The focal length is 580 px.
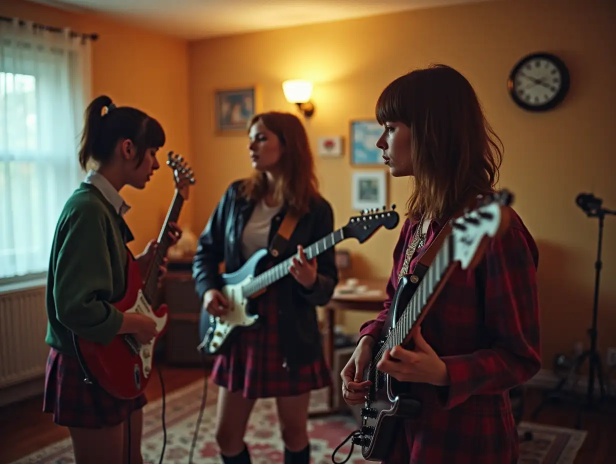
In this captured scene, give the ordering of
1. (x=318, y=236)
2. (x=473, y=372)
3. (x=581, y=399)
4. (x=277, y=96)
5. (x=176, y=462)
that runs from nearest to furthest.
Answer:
1. (x=473, y=372)
2. (x=318, y=236)
3. (x=176, y=462)
4. (x=581, y=399)
5. (x=277, y=96)

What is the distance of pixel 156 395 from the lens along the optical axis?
11.6ft

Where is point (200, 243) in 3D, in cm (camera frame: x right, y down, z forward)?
(-42, 4, 223)

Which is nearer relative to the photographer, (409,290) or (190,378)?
(409,290)

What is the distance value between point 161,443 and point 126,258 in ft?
5.06

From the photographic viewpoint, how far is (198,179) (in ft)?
15.8

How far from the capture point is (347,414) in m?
3.24

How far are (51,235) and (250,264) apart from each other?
2110mm

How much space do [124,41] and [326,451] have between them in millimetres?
3126

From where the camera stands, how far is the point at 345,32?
4.11 meters

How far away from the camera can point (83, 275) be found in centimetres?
146

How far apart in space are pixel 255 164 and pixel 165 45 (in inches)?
115

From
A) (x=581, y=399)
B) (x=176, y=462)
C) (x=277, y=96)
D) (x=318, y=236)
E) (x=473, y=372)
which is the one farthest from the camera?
(x=277, y=96)

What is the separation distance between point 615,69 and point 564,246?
108 cm

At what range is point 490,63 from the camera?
3.68 meters

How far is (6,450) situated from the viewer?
2789 millimetres

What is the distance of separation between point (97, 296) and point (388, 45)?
3040 millimetres

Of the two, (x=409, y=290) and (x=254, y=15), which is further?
(x=254, y=15)

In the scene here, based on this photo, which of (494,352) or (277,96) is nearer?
(494,352)

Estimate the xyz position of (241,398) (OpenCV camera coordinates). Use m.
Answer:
(-0.23, 0.57, 1.96)

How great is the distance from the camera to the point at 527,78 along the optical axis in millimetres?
3570

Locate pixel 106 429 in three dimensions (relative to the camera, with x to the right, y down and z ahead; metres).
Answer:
(-0.55, 0.54, 1.56)

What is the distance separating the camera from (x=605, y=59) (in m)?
3.39
